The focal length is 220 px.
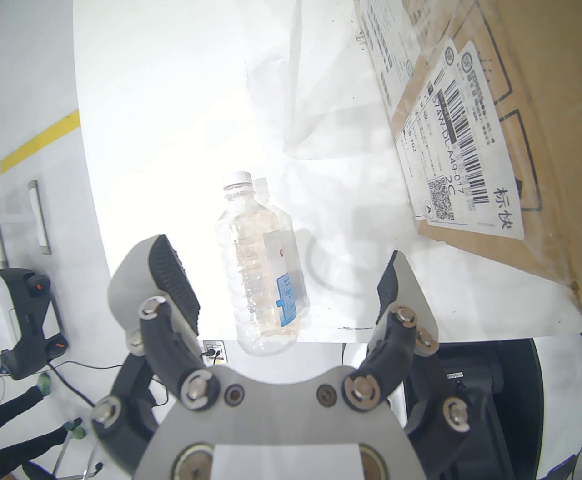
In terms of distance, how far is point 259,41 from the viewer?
20.4 cm

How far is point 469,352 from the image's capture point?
1.742ft

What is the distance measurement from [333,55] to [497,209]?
0.19m

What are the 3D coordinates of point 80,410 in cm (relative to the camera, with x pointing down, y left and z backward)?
(119.2, 144.8, -139.4)

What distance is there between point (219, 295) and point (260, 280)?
95mm

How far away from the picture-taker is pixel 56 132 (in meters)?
1.11

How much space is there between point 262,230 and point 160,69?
0.740 feet

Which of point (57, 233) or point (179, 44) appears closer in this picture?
point (179, 44)

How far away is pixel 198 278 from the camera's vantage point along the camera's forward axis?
10.34 inches

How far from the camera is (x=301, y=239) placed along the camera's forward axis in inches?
8.87

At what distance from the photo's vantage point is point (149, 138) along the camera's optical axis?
252mm

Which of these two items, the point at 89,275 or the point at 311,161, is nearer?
the point at 311,161

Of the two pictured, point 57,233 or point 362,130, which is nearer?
point 362,130

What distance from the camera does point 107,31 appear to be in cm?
24.4

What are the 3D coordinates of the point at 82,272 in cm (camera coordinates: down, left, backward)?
(17.4, 118.0, -121.5)

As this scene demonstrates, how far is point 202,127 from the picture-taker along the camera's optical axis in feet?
0.76

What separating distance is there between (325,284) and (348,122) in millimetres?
157
